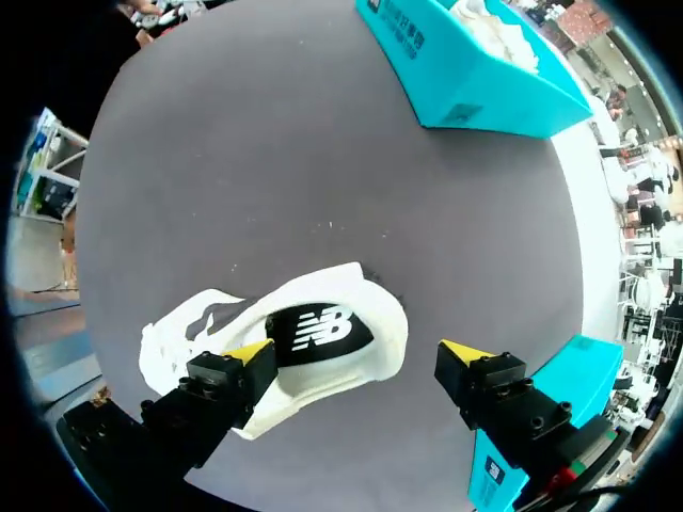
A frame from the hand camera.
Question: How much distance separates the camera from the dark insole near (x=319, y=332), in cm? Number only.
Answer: 17.8

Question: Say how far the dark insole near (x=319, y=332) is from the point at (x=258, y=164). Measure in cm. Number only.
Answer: 18.2

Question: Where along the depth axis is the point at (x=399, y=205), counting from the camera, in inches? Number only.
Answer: 9.1

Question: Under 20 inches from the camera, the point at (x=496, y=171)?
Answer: Yep

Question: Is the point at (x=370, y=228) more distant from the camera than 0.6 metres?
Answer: Nope

